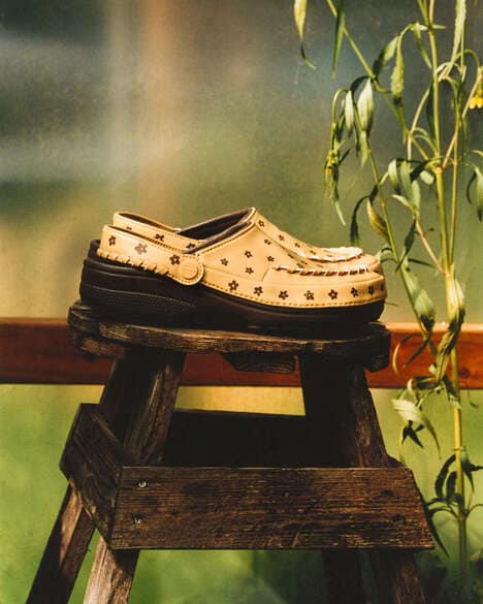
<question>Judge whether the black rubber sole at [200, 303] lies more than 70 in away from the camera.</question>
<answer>Nope.</answer>
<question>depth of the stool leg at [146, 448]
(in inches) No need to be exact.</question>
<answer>~46 in.</answer>
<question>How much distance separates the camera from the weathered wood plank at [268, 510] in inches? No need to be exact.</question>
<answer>~46 in.</answer>
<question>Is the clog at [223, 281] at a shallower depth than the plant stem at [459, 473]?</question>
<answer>Yep.</answer>
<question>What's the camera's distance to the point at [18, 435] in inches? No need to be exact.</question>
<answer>~63 in.</answer>
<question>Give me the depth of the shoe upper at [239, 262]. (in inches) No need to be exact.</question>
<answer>~47 in.</answer>
